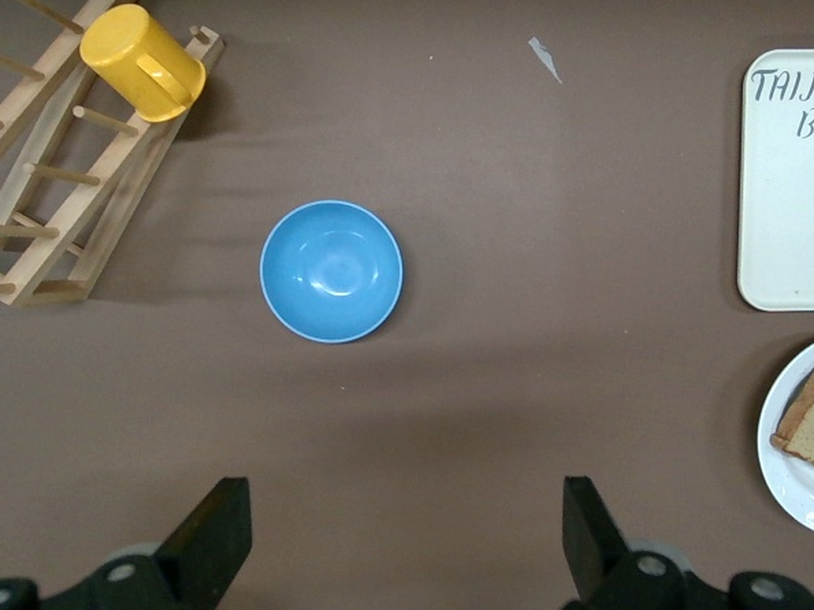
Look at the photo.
end effector lateral offset to the yellow mug (mm; positive means left)	243
fingertip move to the blue bowl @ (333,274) (mm; use signs: + is left and down and forward)	[100, -43, 377]
fingertip plane to the yellow mug (mm)	277
